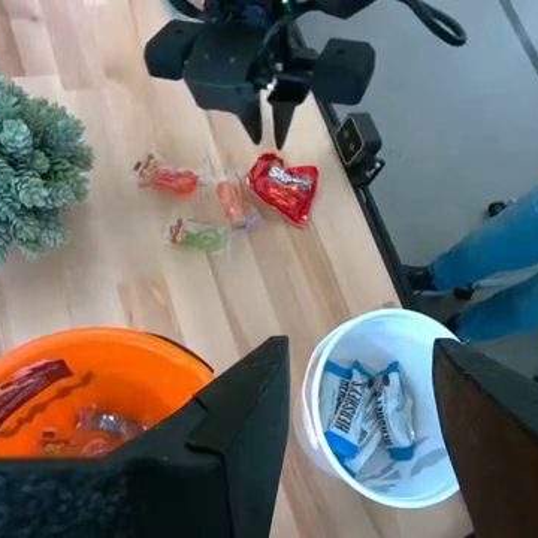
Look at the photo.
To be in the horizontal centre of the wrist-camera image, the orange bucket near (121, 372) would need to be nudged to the right.
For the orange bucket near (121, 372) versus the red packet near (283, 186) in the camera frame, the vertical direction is down.
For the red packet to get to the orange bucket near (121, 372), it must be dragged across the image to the left.
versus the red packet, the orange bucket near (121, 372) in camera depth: closer
